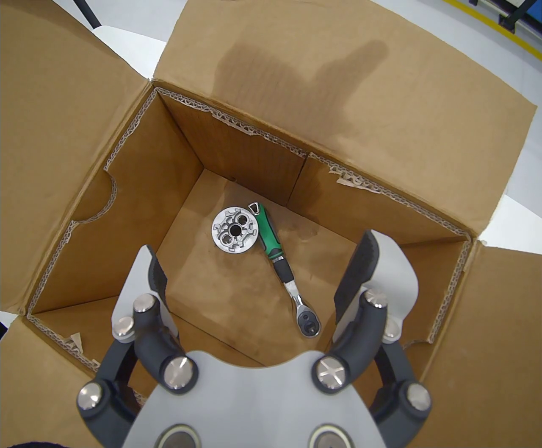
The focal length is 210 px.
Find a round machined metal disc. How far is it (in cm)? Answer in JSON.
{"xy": [234, 229], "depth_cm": 26.2}
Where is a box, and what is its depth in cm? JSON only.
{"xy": [337, 116], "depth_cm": 15.2}
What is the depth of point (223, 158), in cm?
25.0
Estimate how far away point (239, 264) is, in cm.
30.3
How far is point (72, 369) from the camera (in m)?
0.14
